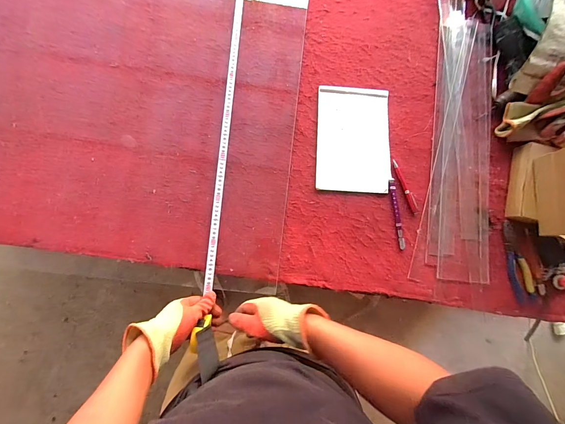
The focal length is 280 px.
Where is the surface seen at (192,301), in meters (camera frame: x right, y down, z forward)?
(-0.190, 0.189, 0.590)

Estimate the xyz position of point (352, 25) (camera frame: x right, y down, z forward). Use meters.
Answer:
(0.186, -0.496, 0.734)

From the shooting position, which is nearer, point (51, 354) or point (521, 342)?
point (51, 354)

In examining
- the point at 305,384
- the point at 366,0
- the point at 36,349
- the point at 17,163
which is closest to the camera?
the point at 305,384

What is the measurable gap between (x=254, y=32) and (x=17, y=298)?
1601 mm

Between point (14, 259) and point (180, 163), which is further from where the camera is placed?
point (14, 259)

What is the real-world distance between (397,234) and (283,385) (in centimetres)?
44.7

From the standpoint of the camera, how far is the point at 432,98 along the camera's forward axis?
0.72 meters

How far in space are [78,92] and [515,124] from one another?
3.433ft

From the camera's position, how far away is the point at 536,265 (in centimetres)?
69.5

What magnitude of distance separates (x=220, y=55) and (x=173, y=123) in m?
0.20

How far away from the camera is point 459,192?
0.69 metres

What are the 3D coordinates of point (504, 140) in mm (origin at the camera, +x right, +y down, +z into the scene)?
(575, -184, 719)

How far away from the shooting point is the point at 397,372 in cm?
40.0

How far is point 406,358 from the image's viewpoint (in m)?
0.40

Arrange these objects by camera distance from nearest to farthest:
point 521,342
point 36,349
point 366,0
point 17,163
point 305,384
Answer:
1. point 305,384
2. point 17,163
3. point 366,0
4. point 36,349
5. point 521,342

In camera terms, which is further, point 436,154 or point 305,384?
point 436,154

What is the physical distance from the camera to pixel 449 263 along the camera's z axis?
26.12 inches

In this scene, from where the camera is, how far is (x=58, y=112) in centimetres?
63.6

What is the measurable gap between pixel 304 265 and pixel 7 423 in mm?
1684

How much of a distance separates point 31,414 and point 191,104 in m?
1.66

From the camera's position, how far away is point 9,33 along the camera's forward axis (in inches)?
25.79

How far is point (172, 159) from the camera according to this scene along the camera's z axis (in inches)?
25.37
